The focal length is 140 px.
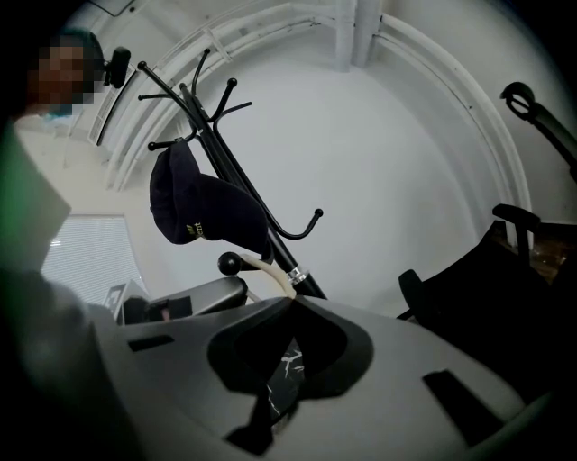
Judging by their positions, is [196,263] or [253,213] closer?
[253,213]

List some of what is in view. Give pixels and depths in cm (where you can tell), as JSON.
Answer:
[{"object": "ball-ended hook", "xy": [230, 263], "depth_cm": 11.6}, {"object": "cream curved strap", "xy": [264, 266]}]

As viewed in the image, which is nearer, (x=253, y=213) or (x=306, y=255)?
(x=253, y=213)

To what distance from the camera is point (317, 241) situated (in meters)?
0.817

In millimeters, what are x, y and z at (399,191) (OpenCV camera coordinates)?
(685, -235, 712)

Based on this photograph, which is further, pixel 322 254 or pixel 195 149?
pixel 195 149

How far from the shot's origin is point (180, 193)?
0.503ft

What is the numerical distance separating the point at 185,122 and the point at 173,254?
149.8 cm

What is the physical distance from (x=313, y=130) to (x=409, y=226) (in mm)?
897

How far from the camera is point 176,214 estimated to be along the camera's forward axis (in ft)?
0.509

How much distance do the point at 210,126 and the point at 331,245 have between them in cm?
78.4

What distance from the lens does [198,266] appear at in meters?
1.020

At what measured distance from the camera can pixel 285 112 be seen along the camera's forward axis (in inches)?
32.42

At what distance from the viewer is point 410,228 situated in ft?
2.331

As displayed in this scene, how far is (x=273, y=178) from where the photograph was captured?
85.4cm

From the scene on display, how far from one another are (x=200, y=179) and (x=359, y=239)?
0.817 m

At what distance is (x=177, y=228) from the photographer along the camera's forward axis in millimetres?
157

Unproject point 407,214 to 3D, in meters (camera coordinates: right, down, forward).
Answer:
(0.735, -0.087, 0.711)
